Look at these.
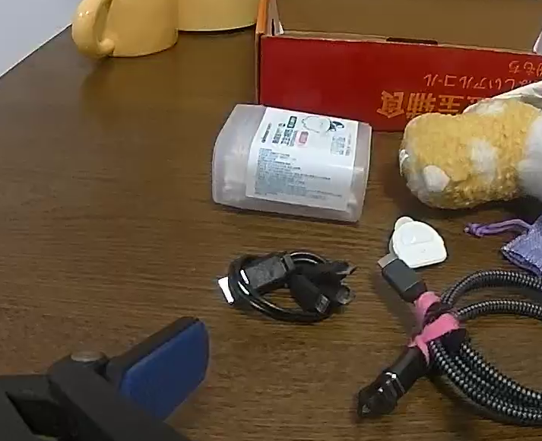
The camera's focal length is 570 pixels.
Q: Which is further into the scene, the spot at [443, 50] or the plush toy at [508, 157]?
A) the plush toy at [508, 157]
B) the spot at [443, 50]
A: B) the spot at [443, 50]
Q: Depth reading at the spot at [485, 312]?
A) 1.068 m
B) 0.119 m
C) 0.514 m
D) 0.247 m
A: D) 0.247 m
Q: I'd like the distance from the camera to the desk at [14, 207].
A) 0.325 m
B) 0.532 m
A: A) 0.325 m
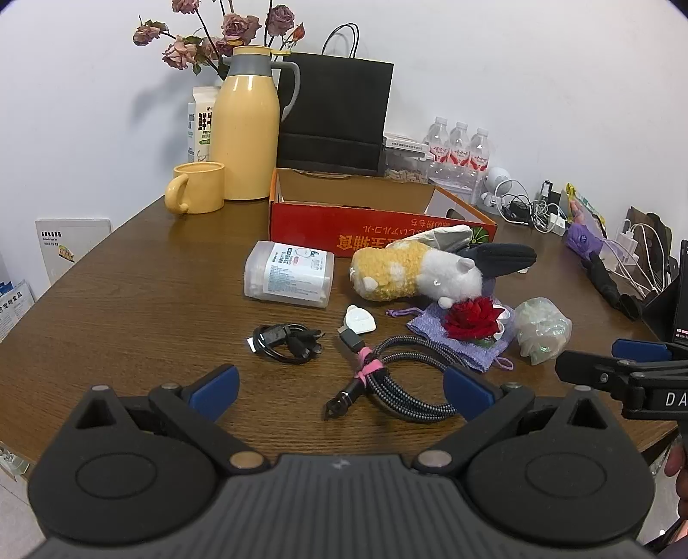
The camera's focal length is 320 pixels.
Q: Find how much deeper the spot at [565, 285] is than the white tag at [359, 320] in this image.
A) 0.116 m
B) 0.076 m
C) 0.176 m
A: C) 0.176 m
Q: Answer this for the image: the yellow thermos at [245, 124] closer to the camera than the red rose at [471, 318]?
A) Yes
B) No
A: B) No
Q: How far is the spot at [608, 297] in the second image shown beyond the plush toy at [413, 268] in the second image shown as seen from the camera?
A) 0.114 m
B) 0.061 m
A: A) 0.114 m
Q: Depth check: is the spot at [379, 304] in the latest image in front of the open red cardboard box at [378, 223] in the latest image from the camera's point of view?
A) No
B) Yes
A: B) Yes
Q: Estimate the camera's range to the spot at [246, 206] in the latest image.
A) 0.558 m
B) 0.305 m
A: A) 0.558 m
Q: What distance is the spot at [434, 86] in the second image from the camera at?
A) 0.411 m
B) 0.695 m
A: B) 0.695 m
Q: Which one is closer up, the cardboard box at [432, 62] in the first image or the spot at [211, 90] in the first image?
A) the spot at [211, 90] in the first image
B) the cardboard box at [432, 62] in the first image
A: B) the cardboard box at [432, 62] in the first image
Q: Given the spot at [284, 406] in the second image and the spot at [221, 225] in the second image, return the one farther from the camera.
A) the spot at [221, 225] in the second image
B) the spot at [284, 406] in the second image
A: A) the spot at [221, 225] in the second image
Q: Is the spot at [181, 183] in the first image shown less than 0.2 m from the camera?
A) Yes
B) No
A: B) No
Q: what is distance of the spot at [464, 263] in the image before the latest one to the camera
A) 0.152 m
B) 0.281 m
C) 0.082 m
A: B) 0.281 m
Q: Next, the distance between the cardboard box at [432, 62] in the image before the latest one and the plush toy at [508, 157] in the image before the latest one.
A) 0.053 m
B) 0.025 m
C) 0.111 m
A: C) 0.111 m
